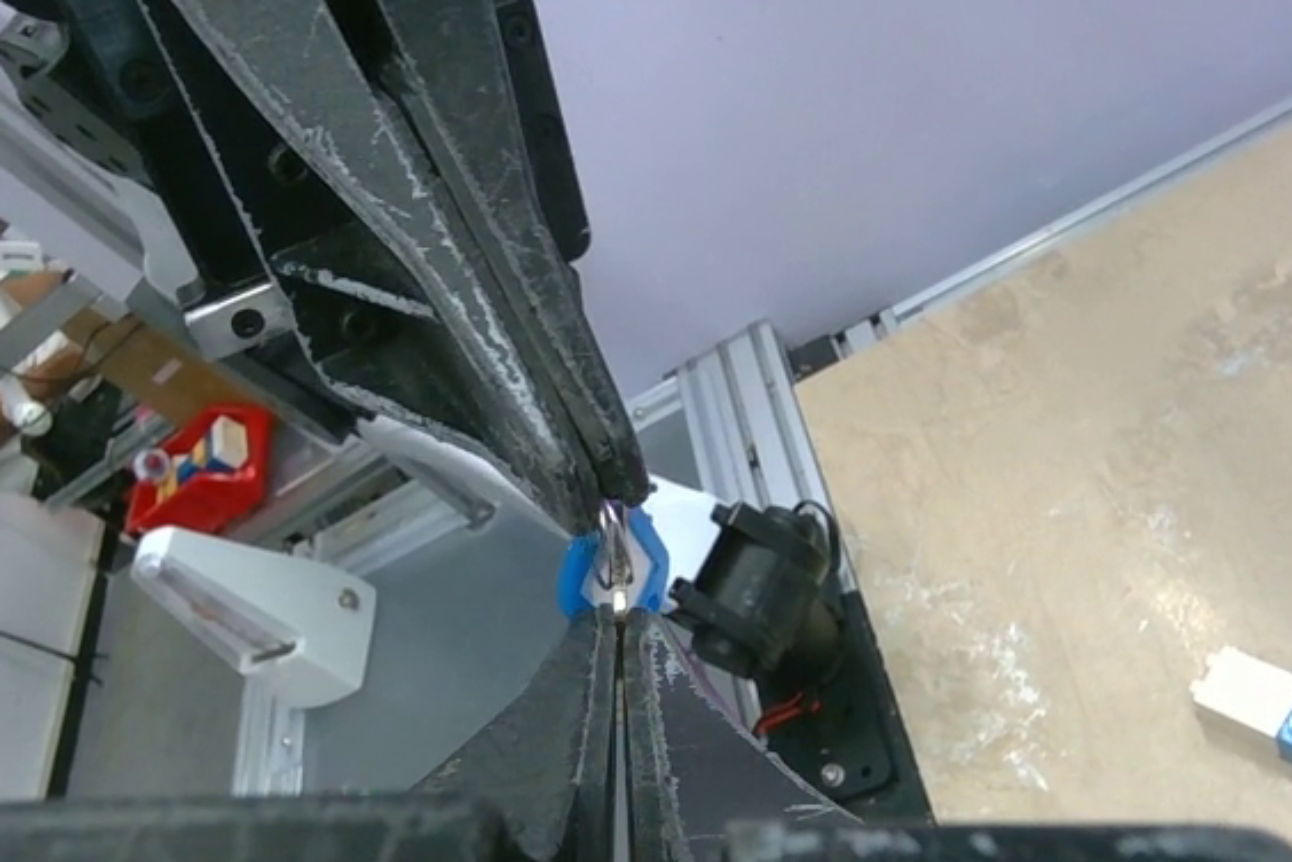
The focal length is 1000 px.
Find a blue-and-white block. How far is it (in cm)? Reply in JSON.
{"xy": [1277, 707], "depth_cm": 46.0}
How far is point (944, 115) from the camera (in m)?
0.688
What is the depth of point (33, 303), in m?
0.977
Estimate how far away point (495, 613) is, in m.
0.824
